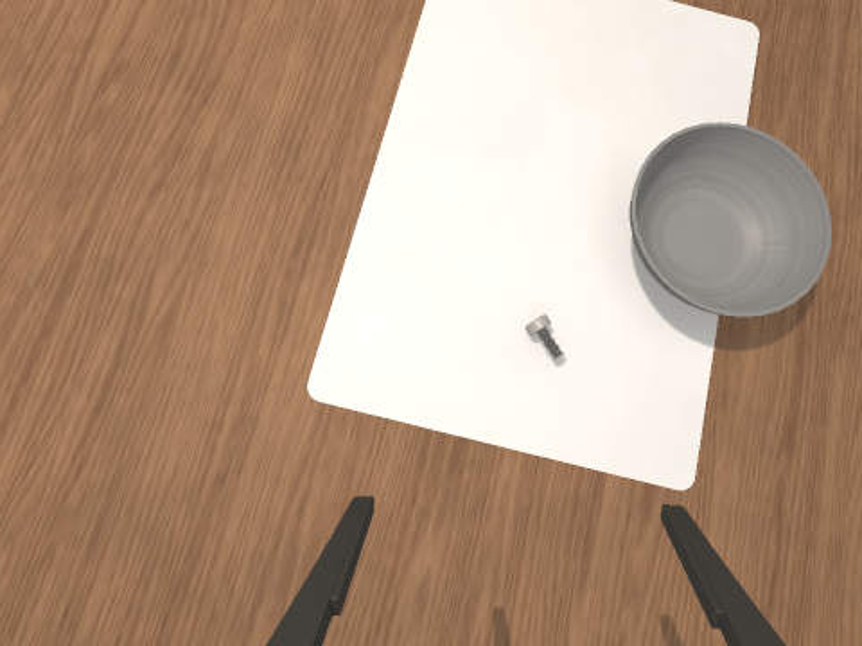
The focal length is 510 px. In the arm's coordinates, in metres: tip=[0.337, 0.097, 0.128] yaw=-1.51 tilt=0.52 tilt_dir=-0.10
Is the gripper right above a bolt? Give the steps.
Bolt: at (545, 334)
Spot straight below the gripper: (470, 457)
Gap right in the image ≈ 0.052 m
Gap up in the image ≈ 0.092 m
Image right, in the arm's axes = (cos(yaw), sin(yaw)) = (cos(-1.51), sin(-1.51)) = (0.061, -0.998)
Image up, in the arm's axes = (-sin(yaw), cos(yaw)) = (0.998, 0.061)
Move = gap right × image right + gap up × image up = 0.052 × (0.061, -0.998) + 0.092 × (0.998, 0.061) = (0.095, -0.046) m
Target = tip + move = (0.337, 0.097) + (0.095, -0.046) = (0.432, 0.051) m
Distance to move = √(0.095² + (-0.046)²) = 0.106 m
Lined up (within 0.02 m)? 0.106 ≥ 0.02, so no
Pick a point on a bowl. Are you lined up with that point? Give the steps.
Bowl: at (730, 219)
Spot straight below the gripper: (470, 457)
Gap right in the image ≈ 0.207 m
Gap up in the image ≈ 0.195 m
Image right, in the arm's axes = (cos(yaw), sin(yaw)) = (cos(-1.51), sin(-1.51)) = (0.061, -0.998)
Image up, in the arm's axes = (-sin(yaw), cos(yaw)) = (0.998, 0.061)
Move = gap right × image right + gap up × image up = 0.207 × (0.061, -0.998) + 0.195 × (0.998, 0.061) = (0.207, -0.195) m
Target = tip + move = (0.337, 0.097) + (0.207, -0.195) = (0.544, -0.098) m
Distance to move = √(0.207² + (-0.195)²) = 0.284 m
Lined up (within 0.02 m)? 0.284 ≥ 0.02, so no
